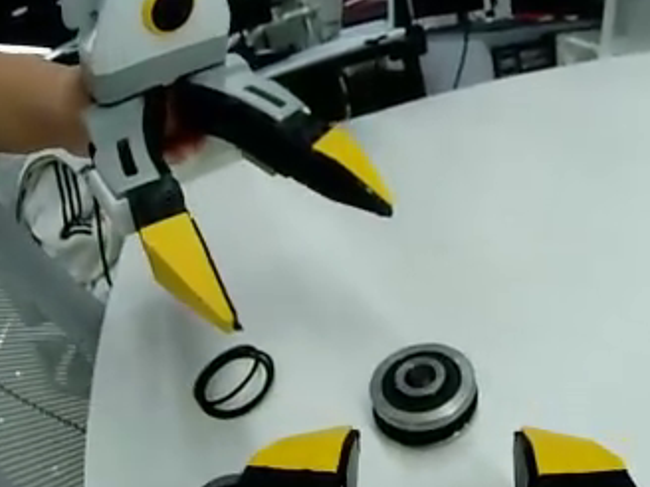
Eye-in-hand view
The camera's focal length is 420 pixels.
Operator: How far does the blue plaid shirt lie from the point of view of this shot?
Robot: Blue plaid shirt not visible
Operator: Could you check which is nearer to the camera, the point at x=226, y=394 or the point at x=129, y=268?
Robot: The point at x=226, y=394
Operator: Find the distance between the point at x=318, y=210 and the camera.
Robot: 359 mm
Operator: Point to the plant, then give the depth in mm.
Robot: Not in frame
